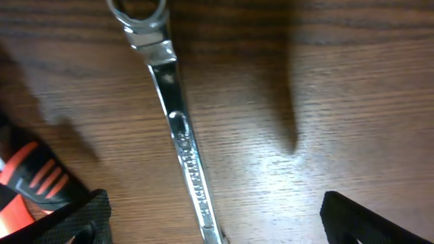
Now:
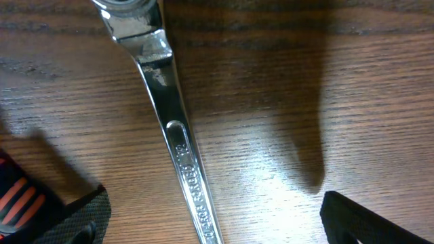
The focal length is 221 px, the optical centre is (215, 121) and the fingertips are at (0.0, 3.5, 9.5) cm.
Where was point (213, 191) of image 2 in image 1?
[208, 174]
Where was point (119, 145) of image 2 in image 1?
[132, 132]
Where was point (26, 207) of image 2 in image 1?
[53, 183]
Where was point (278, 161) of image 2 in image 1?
[263, 148]
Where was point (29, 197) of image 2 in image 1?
[56, 175]
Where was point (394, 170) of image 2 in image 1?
[362, 158]
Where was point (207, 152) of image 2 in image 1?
[203, 140]
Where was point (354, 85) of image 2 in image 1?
[322, 84]
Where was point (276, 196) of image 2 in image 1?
[262, 180]
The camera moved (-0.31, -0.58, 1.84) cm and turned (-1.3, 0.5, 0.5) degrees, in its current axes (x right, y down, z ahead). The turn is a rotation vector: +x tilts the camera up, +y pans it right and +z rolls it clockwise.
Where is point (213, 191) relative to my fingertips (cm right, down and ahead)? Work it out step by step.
Match in image 1: (208, 174)
Lens distortion: small
Without the rotation = (208, 174) rotated by (1.3, -0.5, -0.5) degrees = (207, 169)
Disparity in y = 169 - 191 = -22 px
Pixels from centre = 169 - 121 = 48 px
Depth = (focal length * move down - pixels from centre * move ahead) / disparity = (221 * (-0.58) - 48 * 1.84) / (-22) = (-128.18 - 88.32) / (-22) = -216.5 / (-22) = 9.8 cm
Right of the camera = (x - centre x) * depth / focal length = (213 - 215) * 9.8 / 221 = -0.1 cm
Down from the camera = (y - centre y) * depth / focal length = (191 - 121) * 9.8 / 221 = 3.1 cm
Offset = (right, down, depth) - fingertips = (-0.1, 3.1, 9.8) - (0.0, 3.5, 9.5) = (-0.1, -0.4, 0.3) cm
If I closed now, would that point be between the fingertips? yes
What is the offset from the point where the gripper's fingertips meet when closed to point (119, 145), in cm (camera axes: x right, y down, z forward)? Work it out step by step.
Match in image 1: (132, 132)
Lens distortion: small
Without the rotation = (132, 132) rotated by (1.3, -0.5, -0.5) degrees = (130, 128)
Disparity in y = 128 - 145 = -17 px
Pixels from centre = 128 - 121 = 7 px
Depth = (focal length * move down - pixels from centre * move ahead) / disparity = (221 * (-0.58) - 7 * 1.84) / (-17) = (-128.18 - 12.88) / (-17) = -141.06 / (-17) = 8.3 cm
Right of the camera = (x - centre x) * depth / focal length = (119 - 215) * 8.3 / 221 = -3.6 cm
Down from the camera = (y - centre y) * depth / focal length = (145 - 121) * 8.3 / 221 = 0.9 cm
Offset = (right, down, depth) - fingertips = (-3.6, 0.9, 8.3) - (0.0, 3.5, 9.5) = (-3.6, -2.6, -1.2) cm
If I closed now, would that point be between the fingertips? no
